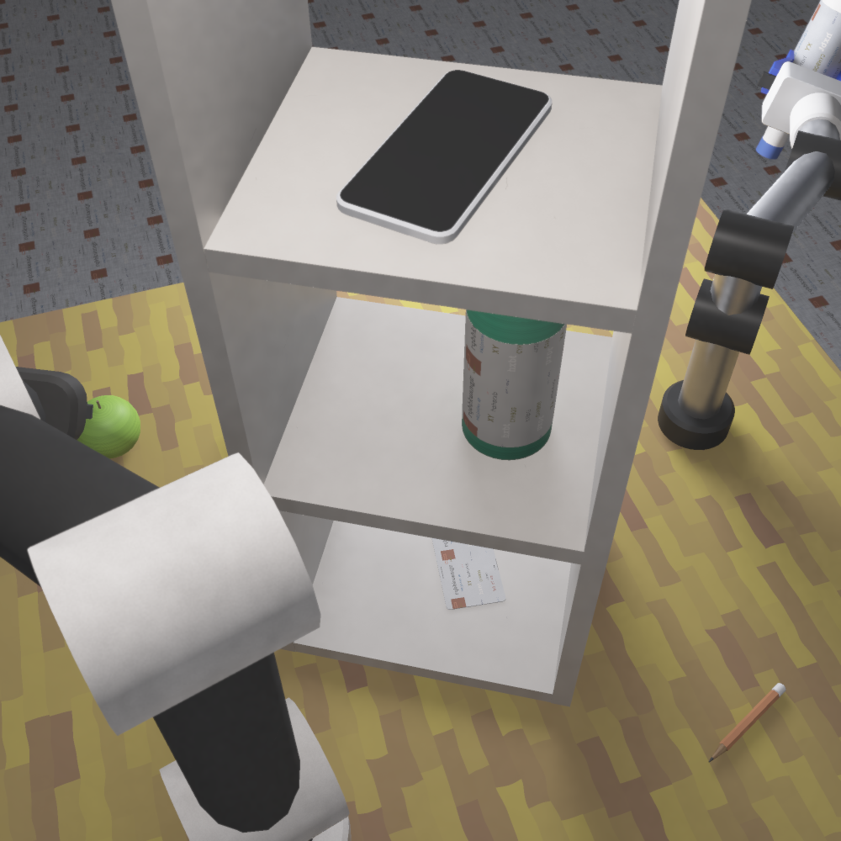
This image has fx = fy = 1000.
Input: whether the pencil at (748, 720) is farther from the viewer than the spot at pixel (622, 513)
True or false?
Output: False.
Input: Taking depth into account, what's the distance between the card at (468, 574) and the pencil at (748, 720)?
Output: Straight-line distance, the card at (468, 574) to the pencil at (748, 720): 26.6 cm.
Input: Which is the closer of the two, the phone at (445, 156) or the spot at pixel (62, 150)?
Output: For the phone at (445, 156) versus the spot at pixel (62, 150), closer to the camera is the phone at (445, 156).
